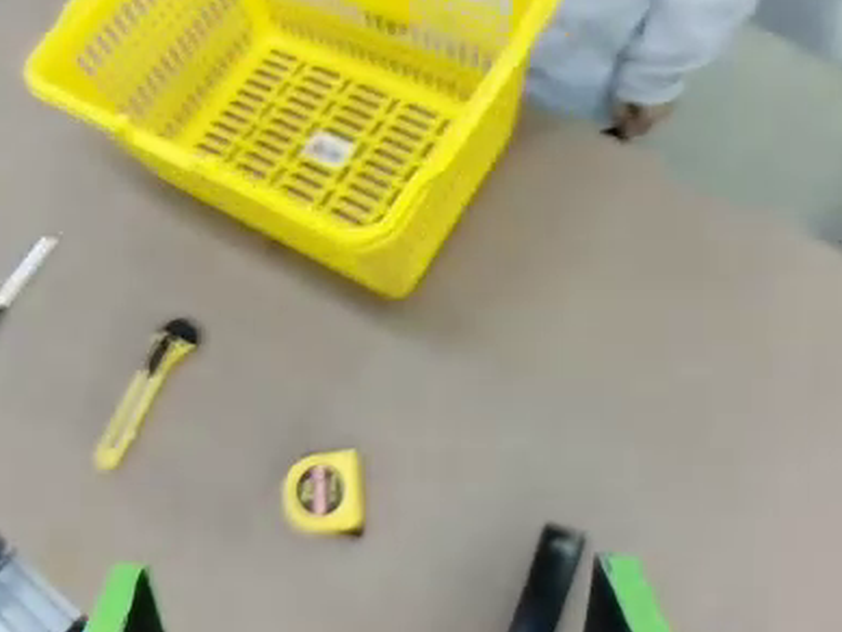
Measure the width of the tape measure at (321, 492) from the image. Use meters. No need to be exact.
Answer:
About 0.06 meters
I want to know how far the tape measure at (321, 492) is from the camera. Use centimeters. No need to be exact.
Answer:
About 58 centimeters
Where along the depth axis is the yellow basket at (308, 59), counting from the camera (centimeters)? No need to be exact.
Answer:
About 74 centimeters
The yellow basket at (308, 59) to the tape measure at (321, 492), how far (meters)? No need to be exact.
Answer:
About 0.42 meters
